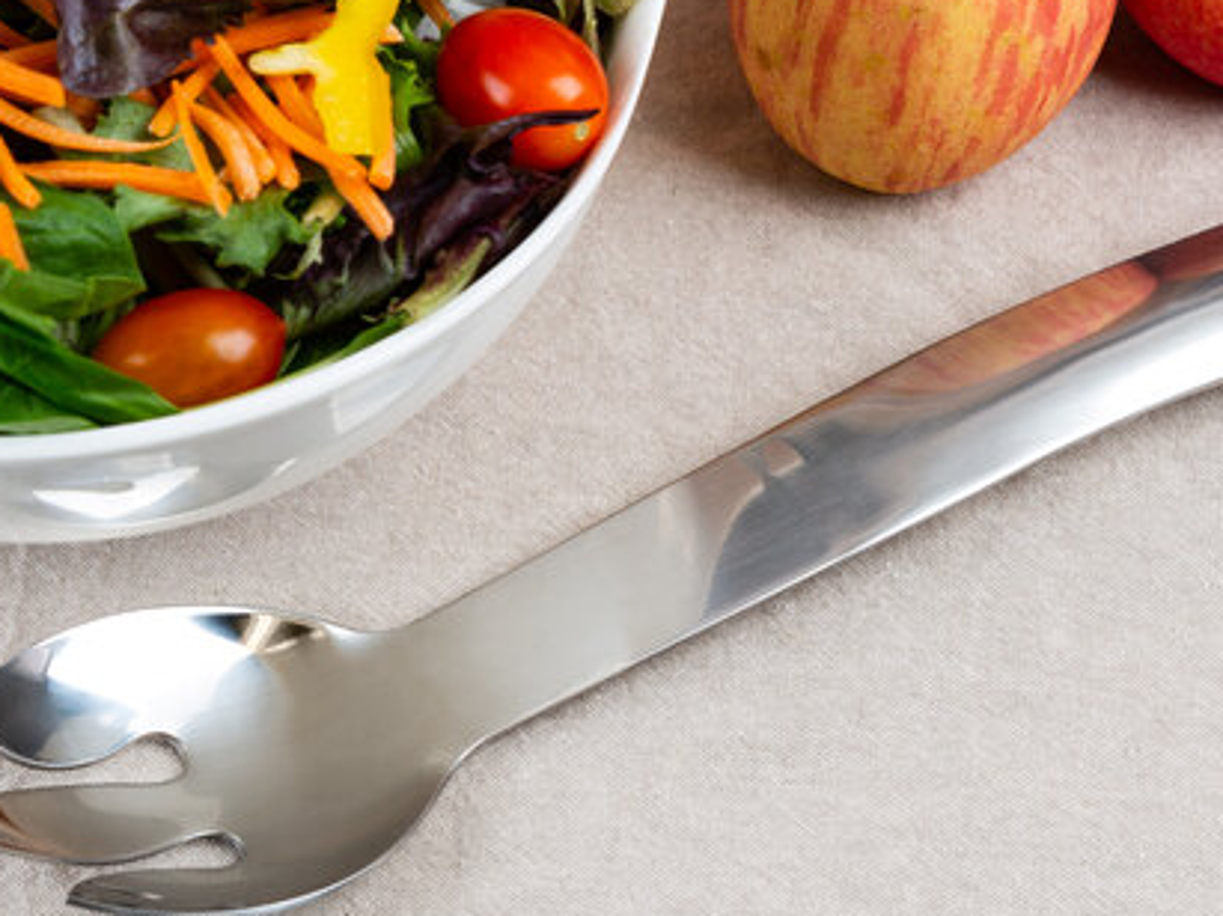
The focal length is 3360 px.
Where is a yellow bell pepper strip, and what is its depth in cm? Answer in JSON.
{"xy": [355, 4], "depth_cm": 57.5}
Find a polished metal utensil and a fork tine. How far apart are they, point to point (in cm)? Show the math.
Polished metal utensil: at (688, 551), depth ≈ 60.0 cm
Fork tine: at (206, 890), depth ≈ 55.6 cm
Difference across the image ≈ 9.5 cm
Depth difference = 60.0 - 55.6 = 4.4 cm
Distance = √(difference across the image² + depth difference²) = √(9.5² + 4.4²) = 10.5 cm
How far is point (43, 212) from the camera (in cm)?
55.6
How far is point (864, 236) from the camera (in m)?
0.684
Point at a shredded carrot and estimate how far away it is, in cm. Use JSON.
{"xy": [1, 105], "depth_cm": 55.4}
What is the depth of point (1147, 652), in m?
0.614
